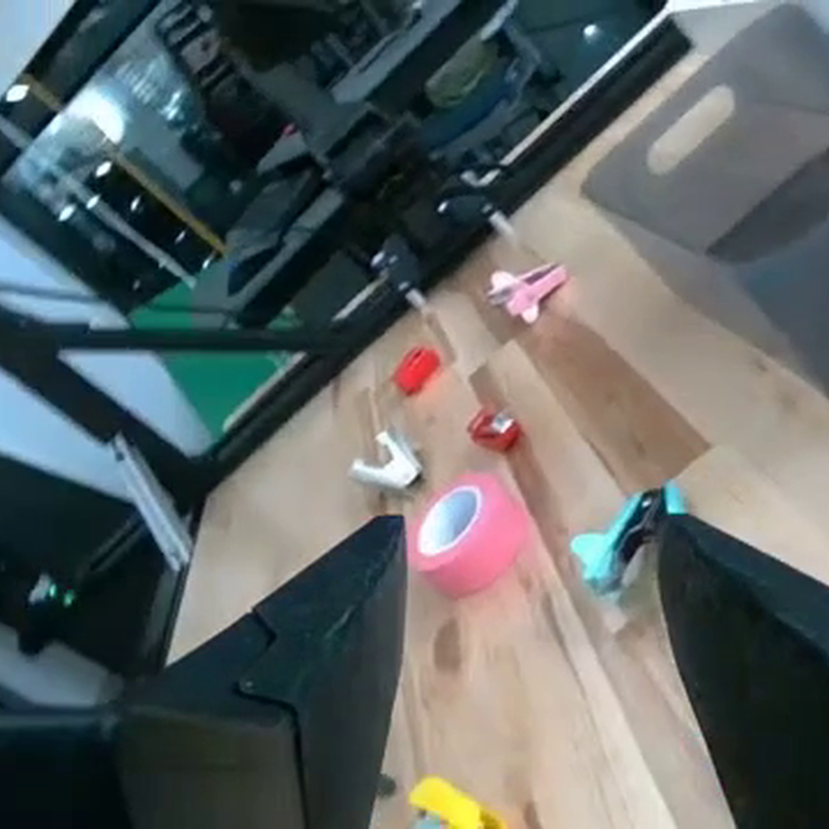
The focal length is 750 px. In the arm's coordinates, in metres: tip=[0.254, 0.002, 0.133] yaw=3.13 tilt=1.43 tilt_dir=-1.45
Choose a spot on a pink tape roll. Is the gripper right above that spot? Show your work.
Pink tape roll: pixel (468, 535)
Going straight down, the gripper lands: right of the image
Offset right in the image ≈ -0.120 m
Offset up in the image ≈ 0.192 m
Image right, in the arm's axes = (cos(yaw), sin(yaw)) = (cos(3.13), sin(3.13)) = (-1.000, 0.012)
Image up, in the arm's axes = (-sin(yaw), cos(yaw)) = (-0.012, -1.000)
Move = offset right × image right + offset up × image up = -0.120 × (-1.000, 0.012) + 0.192 × (-0.012, -1.000) = (0.118, -0.193) m
Goal = tip + move = (0.254, 0.002) + (0.118, -0.193) = (0.372, -0.191) m
Length of the move = √(0.118² + (-0.193)²) = 0.226 m
Lined up (within 0.02 m)? 0.226 ≥ 0.02, so no
